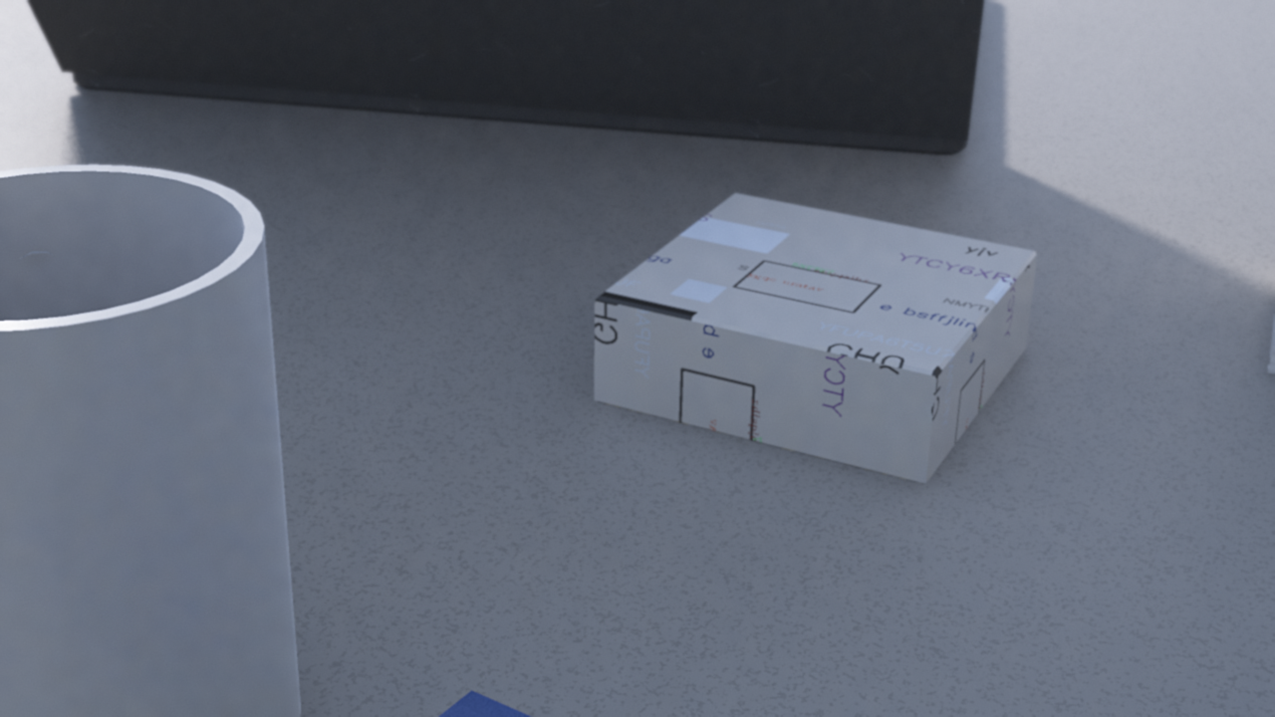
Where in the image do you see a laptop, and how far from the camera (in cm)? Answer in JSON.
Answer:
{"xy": [557, 62], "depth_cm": 61.0}

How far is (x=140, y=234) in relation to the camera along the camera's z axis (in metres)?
0.318

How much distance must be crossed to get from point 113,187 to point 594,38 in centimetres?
30.3

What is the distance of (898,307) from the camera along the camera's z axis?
1.415 ft

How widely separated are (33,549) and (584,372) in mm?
207

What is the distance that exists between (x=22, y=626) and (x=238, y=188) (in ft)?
1.033

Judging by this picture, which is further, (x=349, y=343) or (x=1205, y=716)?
(x=349, y=343)

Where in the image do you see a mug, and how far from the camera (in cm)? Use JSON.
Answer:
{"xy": [139, 451], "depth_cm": 27.0}

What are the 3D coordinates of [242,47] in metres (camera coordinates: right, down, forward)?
(-0.138, -0.109, 0.631)

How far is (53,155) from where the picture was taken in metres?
0.599

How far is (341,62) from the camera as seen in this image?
2.063 feet

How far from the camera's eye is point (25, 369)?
258 mm

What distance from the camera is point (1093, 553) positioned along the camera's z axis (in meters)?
0.388

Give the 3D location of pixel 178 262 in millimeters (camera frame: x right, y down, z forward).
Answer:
(-81, -17, 318)

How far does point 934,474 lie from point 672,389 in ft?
0.214

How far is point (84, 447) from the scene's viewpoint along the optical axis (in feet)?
0.872

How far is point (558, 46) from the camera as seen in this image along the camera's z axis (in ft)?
1.981

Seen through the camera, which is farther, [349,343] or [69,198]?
[349,343]

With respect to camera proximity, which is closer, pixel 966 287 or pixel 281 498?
pixel 281 498
